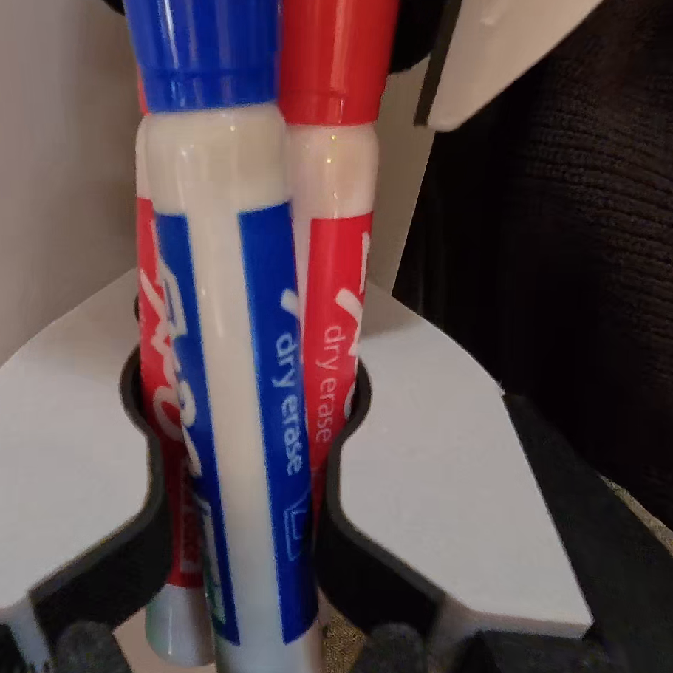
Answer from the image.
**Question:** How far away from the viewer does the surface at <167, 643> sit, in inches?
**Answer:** approx. 4.0 inches

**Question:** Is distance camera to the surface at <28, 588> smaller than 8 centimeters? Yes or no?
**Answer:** yes

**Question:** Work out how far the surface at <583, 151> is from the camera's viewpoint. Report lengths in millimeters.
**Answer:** approx. 245 millimeters

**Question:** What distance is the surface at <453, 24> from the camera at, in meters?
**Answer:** approx. 0.067 meters

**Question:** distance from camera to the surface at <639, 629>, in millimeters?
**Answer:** approx. 68 millimeters

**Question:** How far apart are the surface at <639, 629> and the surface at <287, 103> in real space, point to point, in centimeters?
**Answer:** approx. 7.0 centimeters

